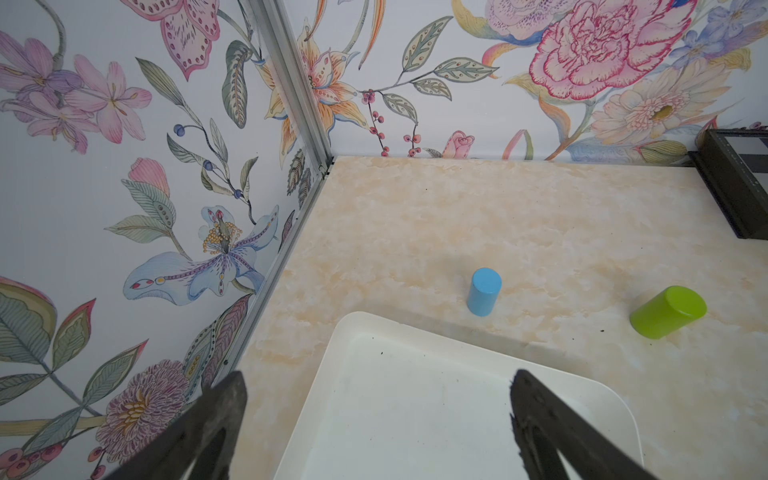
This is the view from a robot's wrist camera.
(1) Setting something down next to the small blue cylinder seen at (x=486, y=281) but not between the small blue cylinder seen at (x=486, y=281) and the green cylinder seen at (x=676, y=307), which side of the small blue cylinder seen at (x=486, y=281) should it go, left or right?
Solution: left
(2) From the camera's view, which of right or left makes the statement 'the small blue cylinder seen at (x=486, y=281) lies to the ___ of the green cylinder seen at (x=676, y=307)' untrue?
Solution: right
